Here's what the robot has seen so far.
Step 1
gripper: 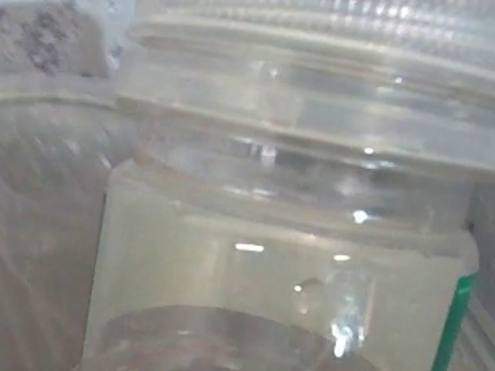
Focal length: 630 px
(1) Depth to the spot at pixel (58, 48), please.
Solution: Roughly 497 mm.
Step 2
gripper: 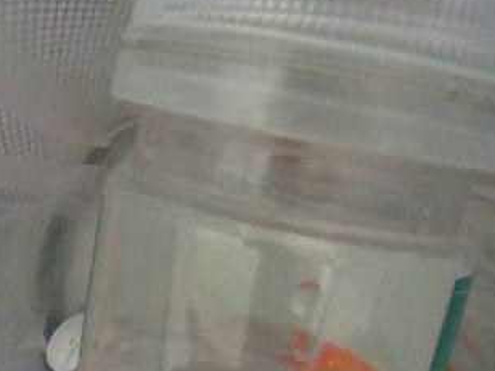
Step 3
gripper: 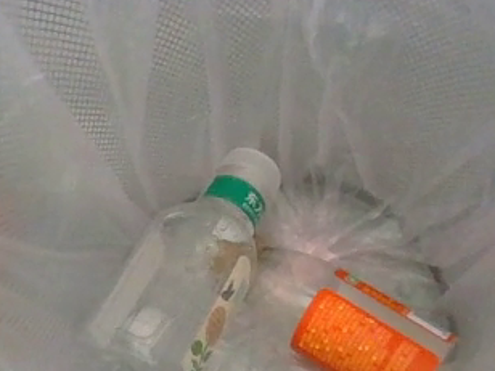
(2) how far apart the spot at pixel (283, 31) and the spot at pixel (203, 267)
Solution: Roughly 136 mm.
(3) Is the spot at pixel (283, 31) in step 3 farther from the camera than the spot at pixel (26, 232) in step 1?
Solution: No.
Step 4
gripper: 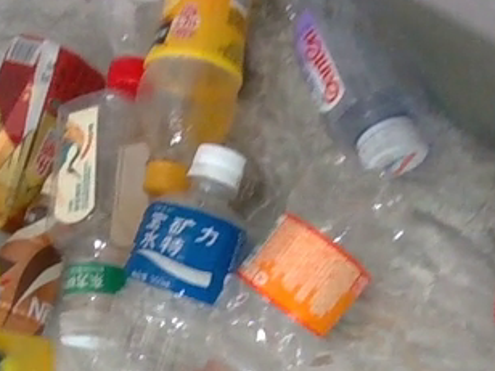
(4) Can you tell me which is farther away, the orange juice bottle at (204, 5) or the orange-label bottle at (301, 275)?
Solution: The orange juice bottle.
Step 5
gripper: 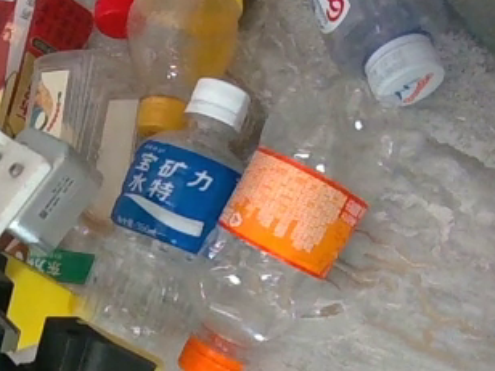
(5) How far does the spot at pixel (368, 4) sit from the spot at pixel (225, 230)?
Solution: Roughly 119 mm.
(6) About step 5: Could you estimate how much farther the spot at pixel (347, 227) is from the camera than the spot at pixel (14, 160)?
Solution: Roughly 44 mm.
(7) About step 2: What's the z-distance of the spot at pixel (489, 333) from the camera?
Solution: Roughly 254 mm.
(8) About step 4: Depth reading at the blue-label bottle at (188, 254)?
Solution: Roughly 330 mm.
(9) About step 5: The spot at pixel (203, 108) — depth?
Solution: Roughly 328 mm.
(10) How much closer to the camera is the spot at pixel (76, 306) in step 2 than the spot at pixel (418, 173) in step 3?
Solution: 104 mm.
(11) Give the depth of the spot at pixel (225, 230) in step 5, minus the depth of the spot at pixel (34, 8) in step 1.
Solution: -179 mm.
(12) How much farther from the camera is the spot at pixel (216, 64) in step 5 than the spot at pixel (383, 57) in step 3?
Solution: 69 mm.
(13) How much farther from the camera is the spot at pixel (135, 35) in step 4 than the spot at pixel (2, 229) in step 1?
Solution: 63 mm.
